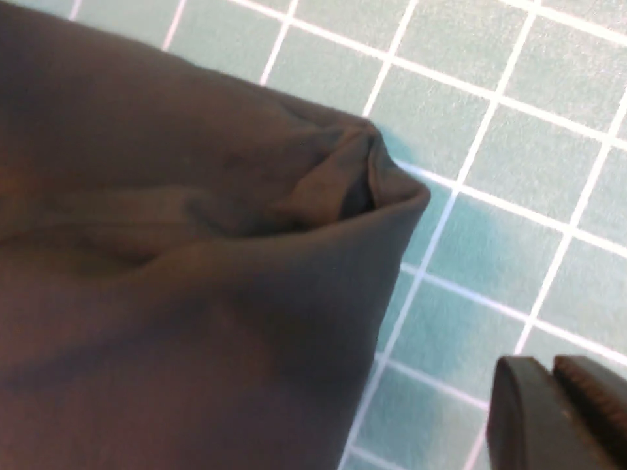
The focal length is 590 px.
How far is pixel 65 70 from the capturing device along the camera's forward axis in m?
0.264

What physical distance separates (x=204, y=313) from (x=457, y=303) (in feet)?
0.343

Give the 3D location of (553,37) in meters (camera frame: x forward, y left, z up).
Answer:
(0.240, -0.097, 0.080)

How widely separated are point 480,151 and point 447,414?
11.0 cm

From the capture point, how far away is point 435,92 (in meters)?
0.247

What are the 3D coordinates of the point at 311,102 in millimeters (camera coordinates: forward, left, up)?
(252, 1, 56)

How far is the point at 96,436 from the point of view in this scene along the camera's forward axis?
9.77 inches

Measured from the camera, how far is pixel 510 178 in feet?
0.794

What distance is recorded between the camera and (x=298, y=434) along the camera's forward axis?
242 millimetres

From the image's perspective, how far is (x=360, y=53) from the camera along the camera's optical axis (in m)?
0.253

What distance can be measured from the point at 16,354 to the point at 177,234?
83mm

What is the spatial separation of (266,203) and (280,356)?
0.064m

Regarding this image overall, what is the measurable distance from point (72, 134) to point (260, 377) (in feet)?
0.438

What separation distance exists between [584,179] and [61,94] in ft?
0.736

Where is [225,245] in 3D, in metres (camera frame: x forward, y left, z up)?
(0.242, 0.036, -0.004)

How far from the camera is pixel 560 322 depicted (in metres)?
0.237

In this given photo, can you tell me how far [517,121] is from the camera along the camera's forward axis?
0.793 feet

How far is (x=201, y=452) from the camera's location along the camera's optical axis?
0.243 m
